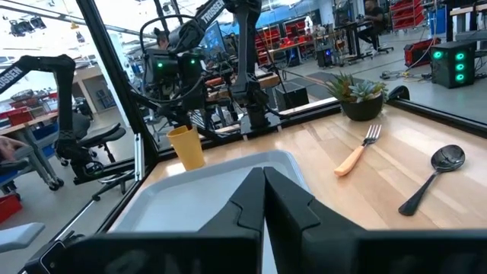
From the camera's view, which of right or left makes the statement 'the tan handle at column 342, row 170 lies to the ___ of the spoon at column 449, row 157' true? Left.
If someone meant to list the tan handle at column 342, row 170 and the spoon at column 449, row 157 from right to left but mistakenly went left to right, which would they name first, the spoon at column 449, row 157 or the tan handle at column 342, row 170? The tan handle.
